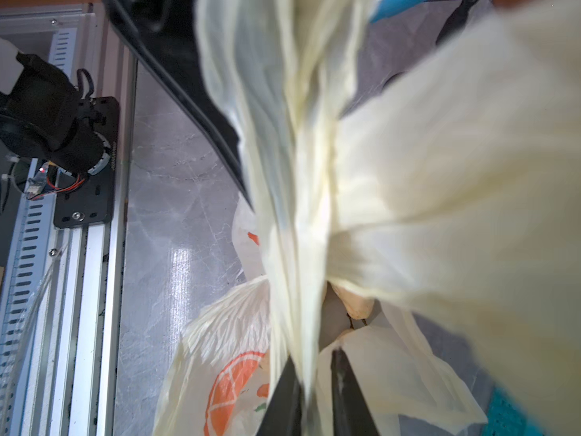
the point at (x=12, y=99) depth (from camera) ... 285 mm
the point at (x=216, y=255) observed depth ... 382 mm
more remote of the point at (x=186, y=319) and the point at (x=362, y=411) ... the point at (x=186, y=319)
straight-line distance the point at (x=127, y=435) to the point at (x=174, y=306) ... 133 mm
